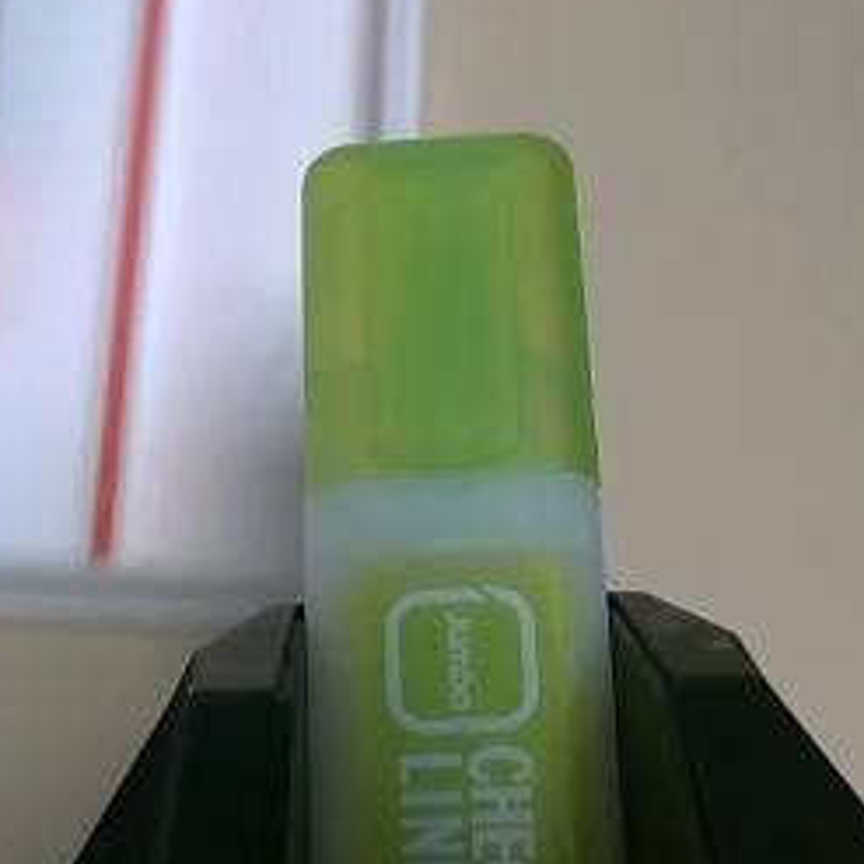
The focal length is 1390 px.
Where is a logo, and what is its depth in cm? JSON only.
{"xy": [456, 645], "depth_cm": 10.5}
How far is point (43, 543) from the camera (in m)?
0.187
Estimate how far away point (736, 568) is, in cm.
18.9
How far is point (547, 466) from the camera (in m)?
0.108
